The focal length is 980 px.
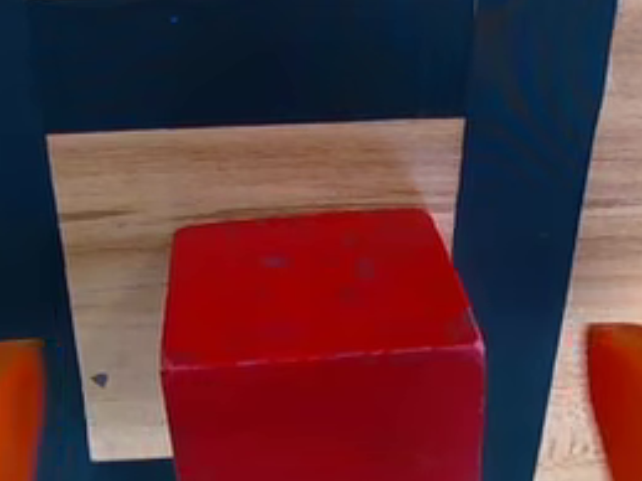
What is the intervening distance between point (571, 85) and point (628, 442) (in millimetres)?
53

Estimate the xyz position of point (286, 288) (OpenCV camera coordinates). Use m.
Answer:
(-0.005, 0.006, 0.127)

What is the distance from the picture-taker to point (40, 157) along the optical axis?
146 mm

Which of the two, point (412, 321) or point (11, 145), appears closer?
point (412, 321)

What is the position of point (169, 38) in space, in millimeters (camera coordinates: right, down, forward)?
(-22, -28, 139)

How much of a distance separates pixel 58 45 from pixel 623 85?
3.24 inches

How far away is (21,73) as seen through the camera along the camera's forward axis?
0.140 meters

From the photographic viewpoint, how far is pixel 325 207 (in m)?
0.153

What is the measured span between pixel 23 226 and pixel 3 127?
0.054 feet

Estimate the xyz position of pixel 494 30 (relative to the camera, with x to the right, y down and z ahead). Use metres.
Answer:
(0.024, -0.030, 0.143)

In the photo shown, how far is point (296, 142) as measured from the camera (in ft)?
0.486

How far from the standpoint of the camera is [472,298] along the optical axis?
0.163 meters

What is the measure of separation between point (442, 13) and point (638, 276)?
5.6 cm

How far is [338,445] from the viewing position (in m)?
0.118

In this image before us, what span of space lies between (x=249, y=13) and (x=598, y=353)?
6.9 cm

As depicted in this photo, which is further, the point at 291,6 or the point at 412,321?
the point at 291,6

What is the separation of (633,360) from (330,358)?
0.143 ft

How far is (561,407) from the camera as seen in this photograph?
6.88 inches

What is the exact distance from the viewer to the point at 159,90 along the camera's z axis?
0.143 m

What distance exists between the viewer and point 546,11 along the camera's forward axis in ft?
0.467
